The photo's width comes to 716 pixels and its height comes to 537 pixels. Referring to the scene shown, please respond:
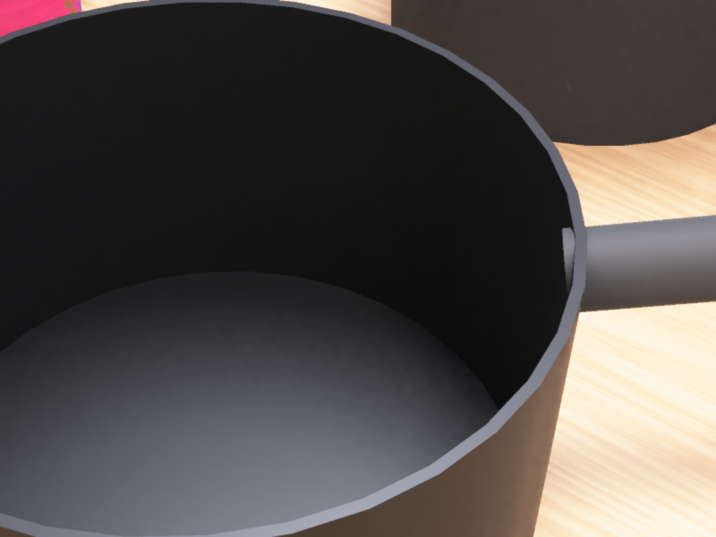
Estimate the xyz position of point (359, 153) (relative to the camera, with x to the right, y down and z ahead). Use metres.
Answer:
(0.000, -0.037, 0.463)

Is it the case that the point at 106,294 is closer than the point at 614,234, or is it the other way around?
the point at 614,234

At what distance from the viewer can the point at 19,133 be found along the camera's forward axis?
0.443 metres

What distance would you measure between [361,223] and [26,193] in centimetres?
10.9

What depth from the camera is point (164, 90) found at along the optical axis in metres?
0.456

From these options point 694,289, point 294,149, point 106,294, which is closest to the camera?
point 694,289

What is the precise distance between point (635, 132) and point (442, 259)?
13.9cm

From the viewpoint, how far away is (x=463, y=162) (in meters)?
0.434

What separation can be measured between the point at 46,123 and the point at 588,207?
208mm

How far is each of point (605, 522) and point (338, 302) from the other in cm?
12.1

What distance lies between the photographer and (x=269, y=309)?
499 millimetres

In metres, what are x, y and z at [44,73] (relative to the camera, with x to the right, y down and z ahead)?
(-0.094, -0.059, 0.436)

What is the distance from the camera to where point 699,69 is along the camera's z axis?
0.551 meters

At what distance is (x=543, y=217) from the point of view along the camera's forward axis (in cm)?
39.8

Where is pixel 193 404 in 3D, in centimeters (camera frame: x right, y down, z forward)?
(-5.3, 4.4, 46.8)

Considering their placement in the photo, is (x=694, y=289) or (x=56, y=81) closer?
(x=694, y=289)

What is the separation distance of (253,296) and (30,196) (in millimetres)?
87

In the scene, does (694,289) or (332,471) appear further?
(332,471)

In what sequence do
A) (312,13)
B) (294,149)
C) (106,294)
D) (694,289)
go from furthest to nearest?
(106,294) → (294,149) → (312,13) → (694,289)

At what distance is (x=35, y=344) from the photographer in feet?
1.596

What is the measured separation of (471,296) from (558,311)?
77 millimetres

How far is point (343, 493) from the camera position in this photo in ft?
1.455

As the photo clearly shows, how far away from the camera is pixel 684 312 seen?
50.5 cm
